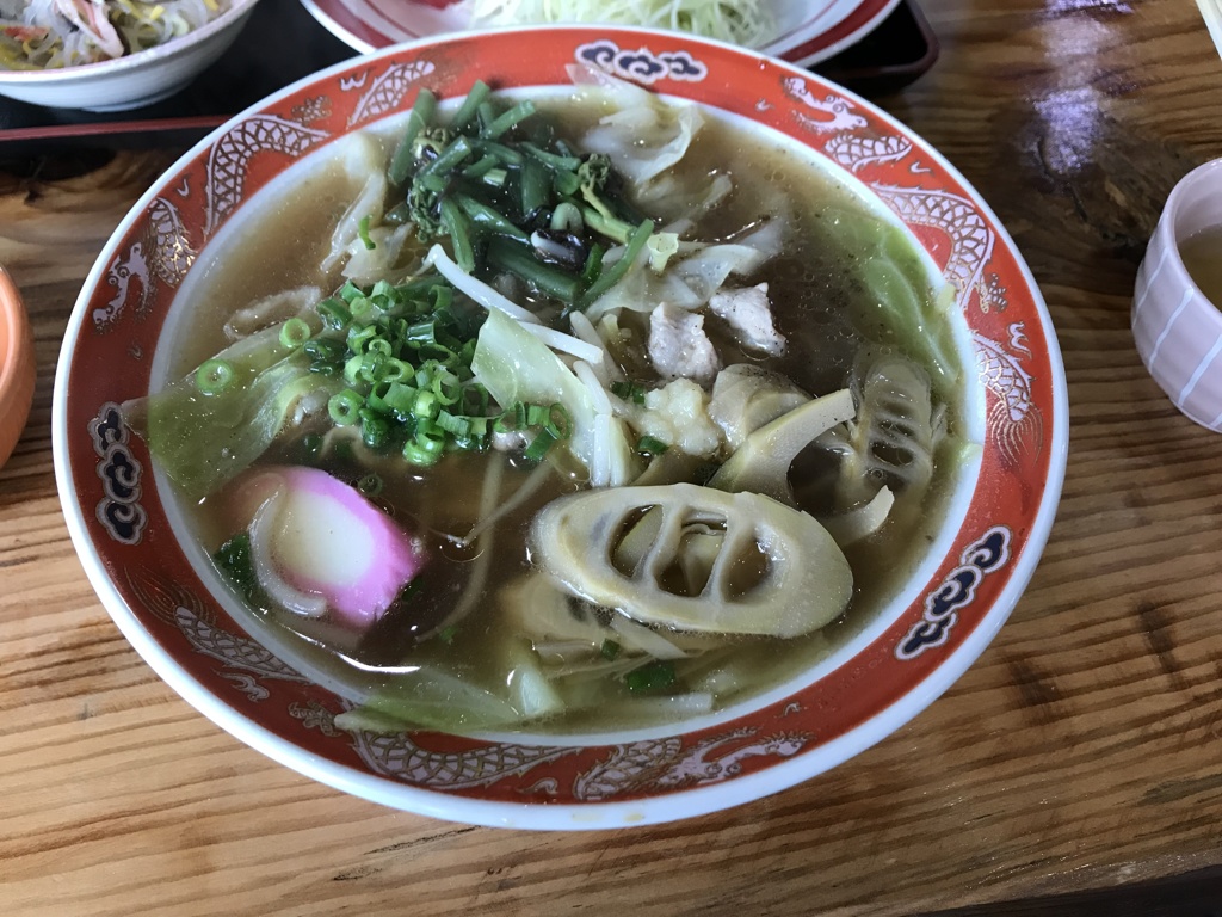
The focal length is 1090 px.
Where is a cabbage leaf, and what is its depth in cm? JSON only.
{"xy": [224, 414], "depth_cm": 27.1}
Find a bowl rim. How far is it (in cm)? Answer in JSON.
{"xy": [566, 810], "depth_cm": 20.7}
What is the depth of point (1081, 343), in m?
0.309
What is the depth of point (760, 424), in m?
0.269
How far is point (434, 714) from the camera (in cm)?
22.8
